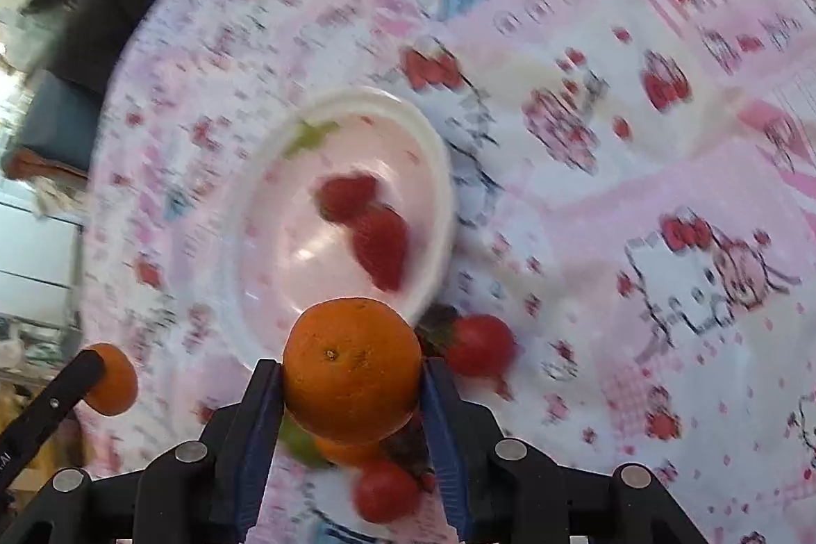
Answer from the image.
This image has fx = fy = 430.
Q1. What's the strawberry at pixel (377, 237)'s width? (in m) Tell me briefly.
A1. The strawberry at pixel (377, 237) has a width of 0.031 m.

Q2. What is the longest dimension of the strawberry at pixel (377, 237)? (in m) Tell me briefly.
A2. The actual length of the strawberry at pixel (377, 237) is close to 0.046 m.

